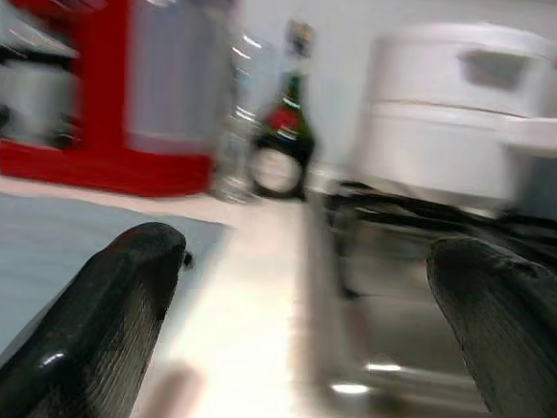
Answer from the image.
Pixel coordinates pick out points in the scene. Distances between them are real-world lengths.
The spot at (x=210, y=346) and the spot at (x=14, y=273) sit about 10.6 cm from each other.
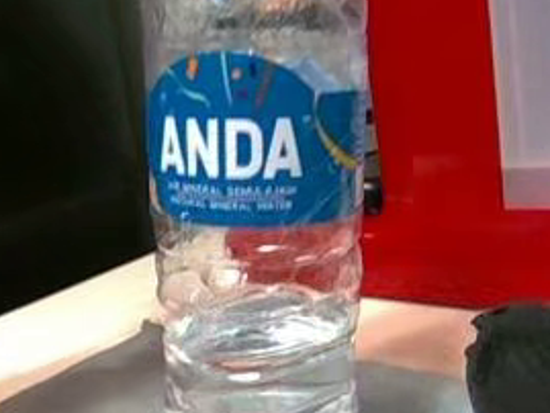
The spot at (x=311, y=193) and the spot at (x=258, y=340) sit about 4.3 cm from each other.
